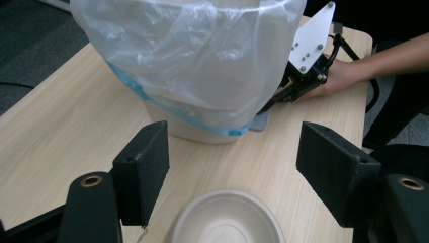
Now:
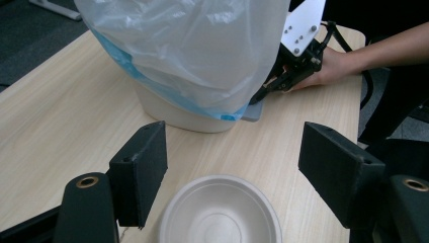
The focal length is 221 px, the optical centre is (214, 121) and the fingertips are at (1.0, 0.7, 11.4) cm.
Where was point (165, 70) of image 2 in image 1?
[175, 98]
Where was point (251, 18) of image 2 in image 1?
[258, 52]
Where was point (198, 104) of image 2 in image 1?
[206, 123]
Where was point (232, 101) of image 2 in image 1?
[238, 119]
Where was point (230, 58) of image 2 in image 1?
[237, 86]
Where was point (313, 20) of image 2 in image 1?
[320, 38]
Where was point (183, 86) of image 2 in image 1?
[192, 108]
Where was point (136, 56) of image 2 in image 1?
[147, 87]
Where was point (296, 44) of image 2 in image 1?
[303, 61]
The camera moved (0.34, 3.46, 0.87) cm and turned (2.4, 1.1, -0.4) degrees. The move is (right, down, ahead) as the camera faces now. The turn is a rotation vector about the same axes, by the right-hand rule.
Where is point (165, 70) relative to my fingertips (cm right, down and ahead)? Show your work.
In image 1: (175, 98)
Lens distortion: small
Without the rotation = (175, 98) rotated by (-2.4, -1.1, 0.4) degrees = (171, 107)
Shift in y = 107 − 70 = 37 px
Pixels from centre = 107 − 121 = -14 px
Depth = (focal length × move down − pixels from centre × move ahead) / shift = (221 × 3.46 − (-14) × 0.87) / 37 = (764.66 − (-12.18)) / 37 = 776.84 / 37 = 21.0 cm
Right of the camera = (x − centre x) × depth / focal length = (165 − 214) × 21.0 / 221 = -4.7 cm
Down from the camera = (y − centre y) × depth / focal length = (70 − 121) × 21.0 / 221 = -4.8 cm
From the fingertips = (right, down, depth) − fingertips = (-4.7, -4.8, 21.0) − (1.0, 0.7, 11.4) = (-5.7, -5.5, 9.6) cm
Would the fingertips close on that exact spot? no
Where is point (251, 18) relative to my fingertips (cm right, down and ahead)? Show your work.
In image 1: (258, 52)
Lens distortion: small
Without the rotation = (258, 52) rotated by (-2.4, -1.1, 0.4) degrees = (254, 63)
Shift in y = 63 − 18 = 45 px
Pixels from centre = 63 − 121 = -58 px
Depth = (focal length × move down − pixels from centre × move ahead) / shift = (221 × 3.46 − (-58) × 0.87) / 45 = (764.66 − (-50.46)) / 45 = 815.12 / 45 = 18.1 cm
Right of the camera = (x − centre x) × depth / focal length = (251 − 214) × 18.1 / 221 = 3.0 cm
Down from the camera = (y − centre y) × depth / focal length = (18 − 121) × 18.1 / 221 = -8.4 cm
From the fingertips = (right, down, depth) − fingertips = (3.0, -8.4, 18.1) − (1.0, 0.7, 11.4) = (2.0, -9.1, 6.7) cm
Would the fingertips close on that exact spot? no
